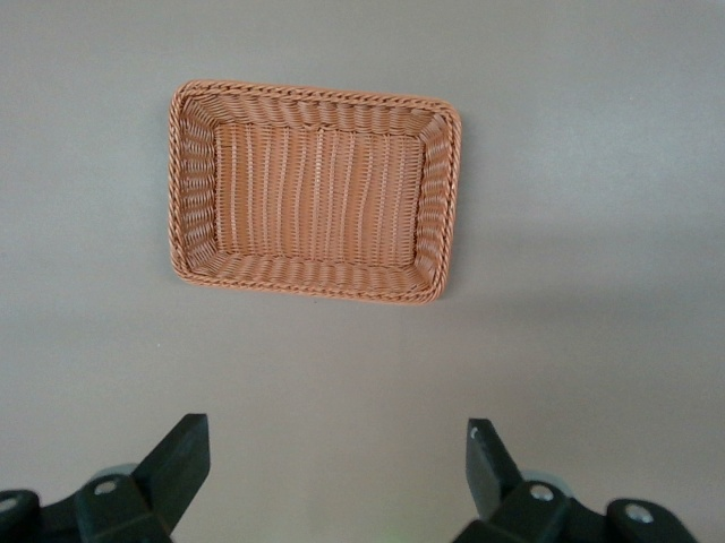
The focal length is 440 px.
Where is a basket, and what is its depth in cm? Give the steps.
Location: (308, 191)
Edge pixels: (170, 180), (454, 203)
Size in the image = sqrt((454 - 170)^2 + (203 - 180)^2) = 285 px
Physical size ≈ 34.7 cm
Depth = focal length * physical size / size in the image = 440 * 34.7 / 285 = 53.6 cm
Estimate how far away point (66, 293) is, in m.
0.620
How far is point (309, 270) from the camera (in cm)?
58.7
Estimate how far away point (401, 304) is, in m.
0.554
